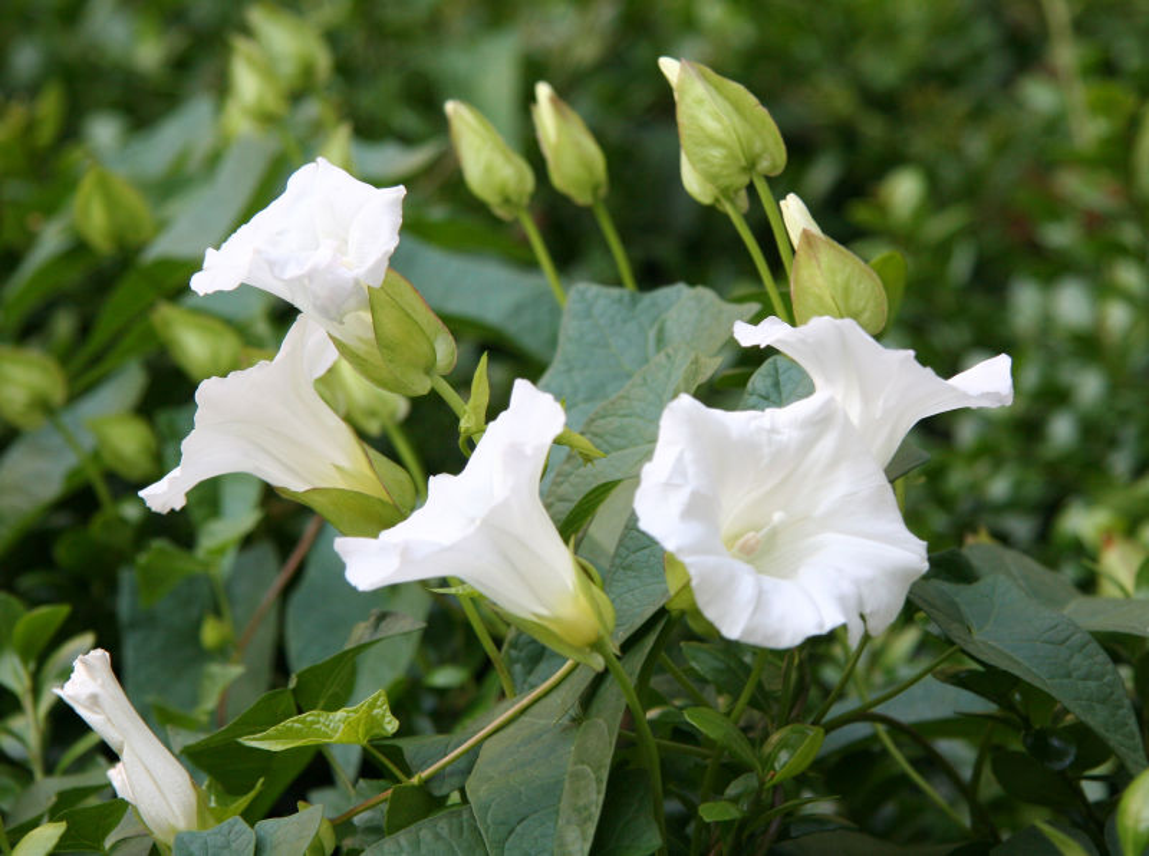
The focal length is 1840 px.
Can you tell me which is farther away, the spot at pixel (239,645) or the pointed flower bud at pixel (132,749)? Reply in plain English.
It's the spot at pixel (239,645).

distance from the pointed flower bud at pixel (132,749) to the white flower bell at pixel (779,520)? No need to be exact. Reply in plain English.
134 millimeters or so.

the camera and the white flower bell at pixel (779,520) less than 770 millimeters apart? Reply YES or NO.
YES.

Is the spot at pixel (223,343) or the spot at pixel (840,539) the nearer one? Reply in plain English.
The spot at pixel (840,539) is closer.

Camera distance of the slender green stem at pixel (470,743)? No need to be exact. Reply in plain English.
I'd say 365 millimeters.

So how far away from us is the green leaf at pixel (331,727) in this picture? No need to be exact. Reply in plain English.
Looks like 355 millimeters.

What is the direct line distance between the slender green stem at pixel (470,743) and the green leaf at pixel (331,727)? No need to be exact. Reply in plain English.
Roughly 29 millimeters in a straight line.

